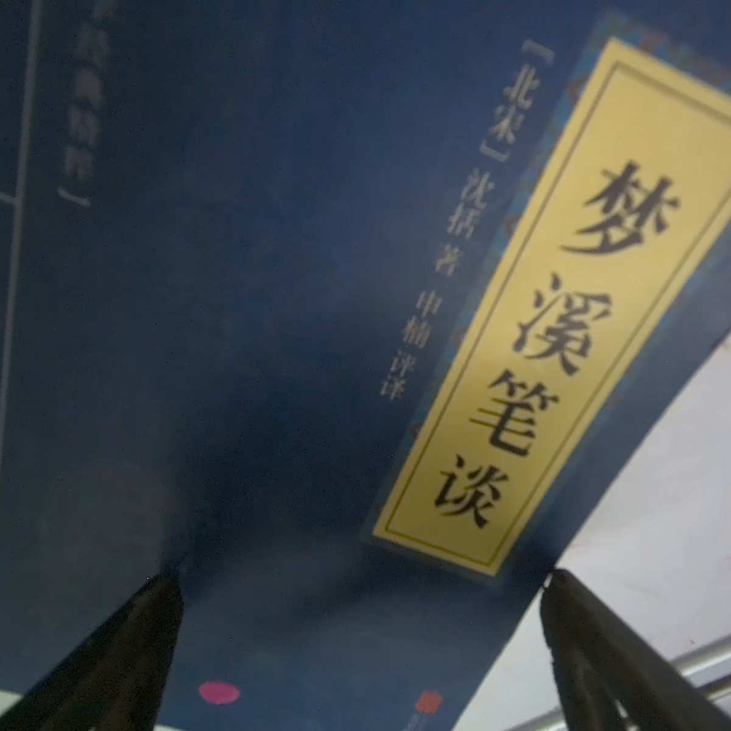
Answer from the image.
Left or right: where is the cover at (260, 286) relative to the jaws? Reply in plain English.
The side of the gripper that the cover at (260, 286) is on is the left.
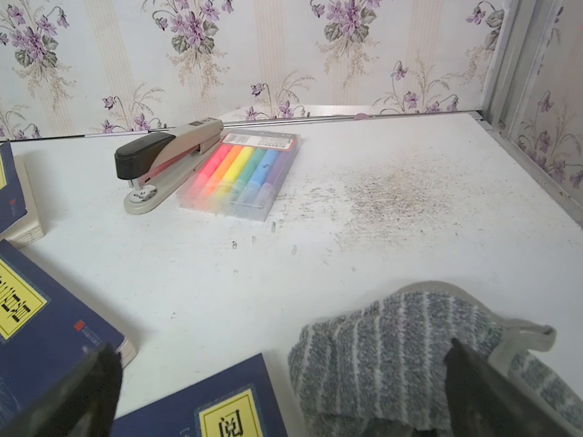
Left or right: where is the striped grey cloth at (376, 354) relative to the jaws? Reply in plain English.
The side of the gripper that the striped grey cloth at (376, 354) is on is the right.
